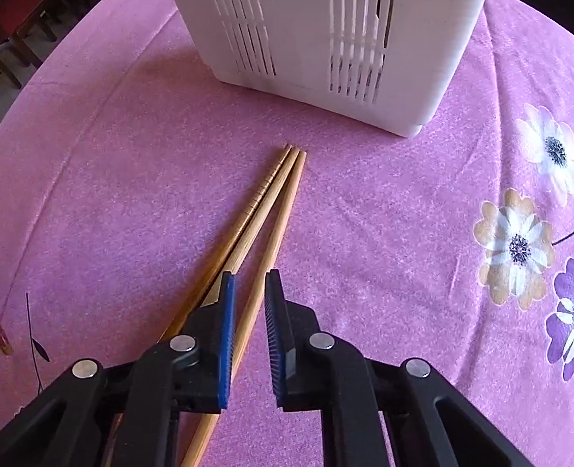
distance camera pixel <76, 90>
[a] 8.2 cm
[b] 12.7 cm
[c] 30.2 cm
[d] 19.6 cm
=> [d] 19.6 cm
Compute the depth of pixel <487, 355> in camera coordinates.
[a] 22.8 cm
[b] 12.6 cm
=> [b] 12.6 cm
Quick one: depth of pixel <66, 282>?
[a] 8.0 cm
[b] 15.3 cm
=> [b] 15.3 cm
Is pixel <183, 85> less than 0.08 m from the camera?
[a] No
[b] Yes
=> [a] No
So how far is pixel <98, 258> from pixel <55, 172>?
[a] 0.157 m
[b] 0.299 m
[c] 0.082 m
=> [c] 0.082 m
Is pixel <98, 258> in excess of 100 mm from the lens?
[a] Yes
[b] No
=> [a] Yes
